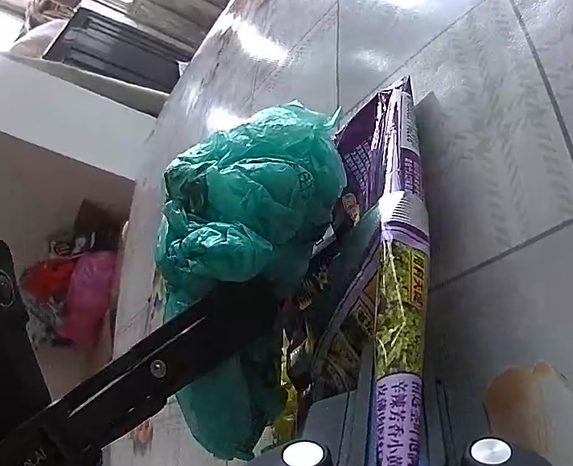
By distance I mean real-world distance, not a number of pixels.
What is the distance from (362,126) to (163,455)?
26.4cm

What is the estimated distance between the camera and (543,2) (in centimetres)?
13.3

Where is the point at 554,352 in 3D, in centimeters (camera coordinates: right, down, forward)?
(6.2, 2.9, 10.2)

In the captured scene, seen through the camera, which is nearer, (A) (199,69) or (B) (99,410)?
(B) (99,410)

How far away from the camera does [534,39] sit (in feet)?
0.44

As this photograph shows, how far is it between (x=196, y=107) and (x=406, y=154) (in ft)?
1.29

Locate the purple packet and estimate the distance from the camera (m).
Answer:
(397,351), 0.101 m

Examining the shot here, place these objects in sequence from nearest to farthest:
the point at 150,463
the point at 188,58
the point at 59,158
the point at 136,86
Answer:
1. the point at 150,463
2. the point at 59,158
3. the point at 136,86
4. the point at 188,58

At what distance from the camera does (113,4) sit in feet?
7.92

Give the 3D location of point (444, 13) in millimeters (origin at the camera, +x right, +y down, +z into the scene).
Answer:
(60, -90, 179)

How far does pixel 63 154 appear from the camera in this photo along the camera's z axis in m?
1.33

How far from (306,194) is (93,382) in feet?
0.28

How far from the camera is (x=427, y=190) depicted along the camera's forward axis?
15.9 centimetres

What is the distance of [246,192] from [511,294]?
81 mm

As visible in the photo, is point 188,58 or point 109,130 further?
point 188,58

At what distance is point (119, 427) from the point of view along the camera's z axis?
0.13 metres

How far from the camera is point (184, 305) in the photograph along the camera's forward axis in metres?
0.15

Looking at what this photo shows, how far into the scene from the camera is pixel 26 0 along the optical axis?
231.7 centimetres
